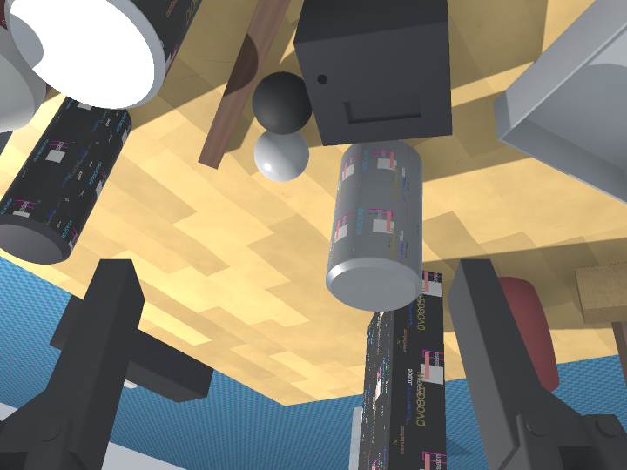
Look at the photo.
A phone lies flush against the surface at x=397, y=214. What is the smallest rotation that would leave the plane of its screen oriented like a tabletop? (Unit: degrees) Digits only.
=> 90
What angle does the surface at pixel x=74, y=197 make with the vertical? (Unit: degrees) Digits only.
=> 0
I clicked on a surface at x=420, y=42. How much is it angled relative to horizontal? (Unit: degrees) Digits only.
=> 0
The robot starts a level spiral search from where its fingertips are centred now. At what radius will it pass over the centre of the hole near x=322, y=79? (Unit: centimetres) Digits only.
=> 7.0
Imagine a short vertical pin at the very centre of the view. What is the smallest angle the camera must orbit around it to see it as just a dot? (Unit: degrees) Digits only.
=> 54
